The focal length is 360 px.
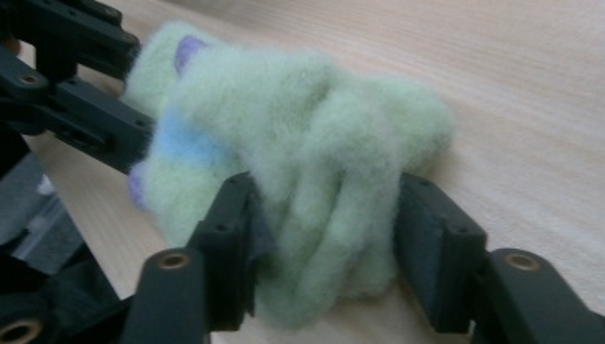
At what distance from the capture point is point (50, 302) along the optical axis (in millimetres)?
283

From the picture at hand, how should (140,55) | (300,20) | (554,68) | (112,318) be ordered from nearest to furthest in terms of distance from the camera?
(112,318) → (554,68) → (140,55) → (300,20)

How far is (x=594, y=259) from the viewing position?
0.295 feet

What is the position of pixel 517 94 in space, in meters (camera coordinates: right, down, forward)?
(0.069, -0.025, 0.117)

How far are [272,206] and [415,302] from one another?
52 mm

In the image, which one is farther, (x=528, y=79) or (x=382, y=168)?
(x=528, y=79)

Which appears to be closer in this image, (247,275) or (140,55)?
(247,275)

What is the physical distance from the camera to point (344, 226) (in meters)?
0.08

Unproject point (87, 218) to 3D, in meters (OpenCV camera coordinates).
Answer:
(-0.105, 0.023, 0.170)

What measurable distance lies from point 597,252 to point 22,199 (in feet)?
5.55

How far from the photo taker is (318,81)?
0.08 meters

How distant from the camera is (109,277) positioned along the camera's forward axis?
14.8 cm

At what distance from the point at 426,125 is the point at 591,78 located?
62 mm

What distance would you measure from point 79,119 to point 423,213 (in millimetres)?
100

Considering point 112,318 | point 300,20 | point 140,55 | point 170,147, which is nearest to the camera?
point 112,318

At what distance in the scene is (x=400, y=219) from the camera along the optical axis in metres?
0.08

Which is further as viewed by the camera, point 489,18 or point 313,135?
point 489,18

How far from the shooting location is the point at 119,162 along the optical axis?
0.384ft

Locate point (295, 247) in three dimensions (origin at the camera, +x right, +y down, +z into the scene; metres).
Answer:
(-0.002, 0.017, 0.080)

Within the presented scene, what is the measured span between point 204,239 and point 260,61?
4.5 cm

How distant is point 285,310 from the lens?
8.5 centimetres

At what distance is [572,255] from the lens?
0.09 meters

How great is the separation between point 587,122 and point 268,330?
11.3 cm
